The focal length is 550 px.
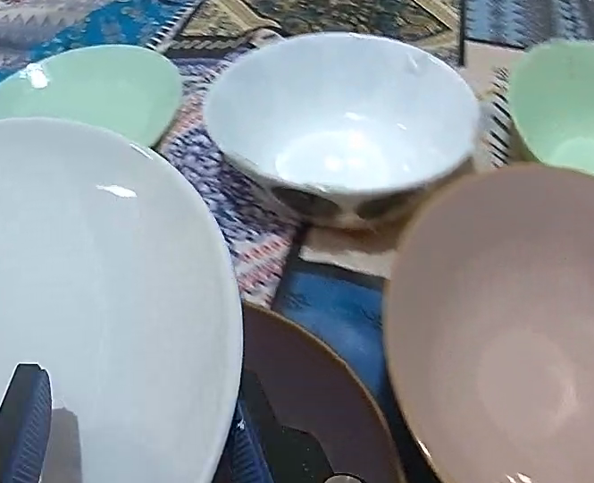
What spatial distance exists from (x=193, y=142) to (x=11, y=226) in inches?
7.09

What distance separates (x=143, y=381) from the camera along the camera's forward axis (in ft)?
0.403

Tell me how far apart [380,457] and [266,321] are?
71mm

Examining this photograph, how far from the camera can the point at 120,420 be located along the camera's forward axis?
11.8 centimetres

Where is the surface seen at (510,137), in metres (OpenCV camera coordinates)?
(0.133, -0.061, 0.315)

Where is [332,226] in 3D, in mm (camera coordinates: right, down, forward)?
(17, -7, 265)

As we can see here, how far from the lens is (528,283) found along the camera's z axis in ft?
0.745

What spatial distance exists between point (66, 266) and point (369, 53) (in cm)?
24.0

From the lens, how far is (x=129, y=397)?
12.1 centimetres

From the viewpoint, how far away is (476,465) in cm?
18.5

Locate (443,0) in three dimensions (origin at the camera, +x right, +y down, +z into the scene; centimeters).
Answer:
(14.9, -21.8, 47.2)

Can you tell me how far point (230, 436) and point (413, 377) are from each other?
8.7cm

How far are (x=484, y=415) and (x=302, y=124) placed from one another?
196 millimetres

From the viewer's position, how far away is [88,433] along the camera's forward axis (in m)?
0.116

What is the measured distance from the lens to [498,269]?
0.223m

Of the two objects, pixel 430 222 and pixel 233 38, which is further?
pixel 233 38

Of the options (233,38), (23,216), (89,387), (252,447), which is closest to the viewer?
(252,447)

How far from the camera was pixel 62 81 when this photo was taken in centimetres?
40.5

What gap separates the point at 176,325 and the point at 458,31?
41.6cm

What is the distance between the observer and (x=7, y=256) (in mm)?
148

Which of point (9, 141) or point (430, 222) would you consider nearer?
point (9, 141)

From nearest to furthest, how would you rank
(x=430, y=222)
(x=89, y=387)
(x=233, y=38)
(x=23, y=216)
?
(x=89, y=387) < (x=23, y=216) < (x=430, y=222) < (x=233, y=38)

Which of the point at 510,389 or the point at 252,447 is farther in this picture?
the point at 510,389
